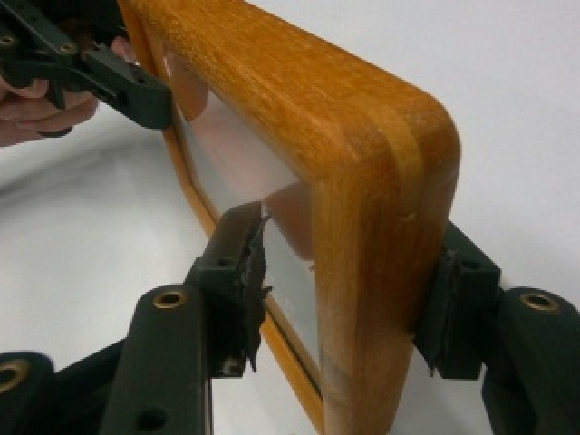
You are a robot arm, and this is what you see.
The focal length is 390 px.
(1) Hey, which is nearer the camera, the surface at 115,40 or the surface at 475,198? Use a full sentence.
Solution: Measured from the camera, the closer of the surface at 115,40 and the surface at 475,198 is the surface at 475,198.
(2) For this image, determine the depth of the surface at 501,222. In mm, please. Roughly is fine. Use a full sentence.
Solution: The surface at 501,222 has a depth from the camera of 172 mm.
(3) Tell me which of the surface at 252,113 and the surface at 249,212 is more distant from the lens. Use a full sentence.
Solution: Of the surface at 252,113 and the surface at 249,212, the more distant from the viewpoint is the surface at 249,212.
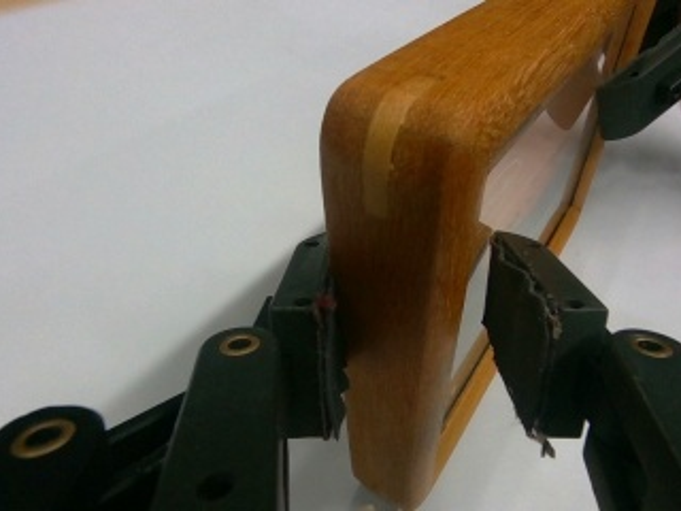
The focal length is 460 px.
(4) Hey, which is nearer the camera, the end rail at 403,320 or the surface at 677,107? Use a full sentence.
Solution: Measured from the camera, the closer of the end rail at 403,320 and the surface at 677,107 is the end rail at 403,320.
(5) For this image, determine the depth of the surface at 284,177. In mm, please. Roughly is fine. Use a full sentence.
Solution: The surface at 284,177 has a depth from the camera of 218 mm.
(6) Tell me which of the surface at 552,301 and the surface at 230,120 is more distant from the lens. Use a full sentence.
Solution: Of the surface at 552,301 and the surface at 230,120, the more distant from the viewpoint is the surface at 230,120.
